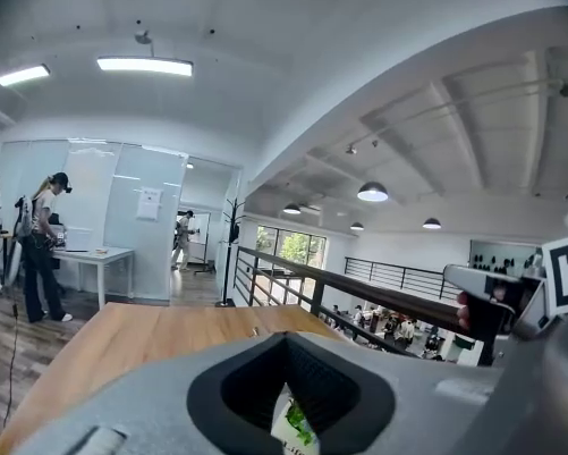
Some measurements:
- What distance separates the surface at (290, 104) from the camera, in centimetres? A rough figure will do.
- 209 cm or so.
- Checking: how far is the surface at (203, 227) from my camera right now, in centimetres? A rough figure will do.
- It's roughly 474 cm from the lens.
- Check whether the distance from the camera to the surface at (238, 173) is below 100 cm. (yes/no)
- no
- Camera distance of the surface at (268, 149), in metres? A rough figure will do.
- Maybe 2.52 m.
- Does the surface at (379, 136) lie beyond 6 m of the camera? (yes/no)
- no
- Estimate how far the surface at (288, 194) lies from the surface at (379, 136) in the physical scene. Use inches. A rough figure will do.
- Just about 155 in.
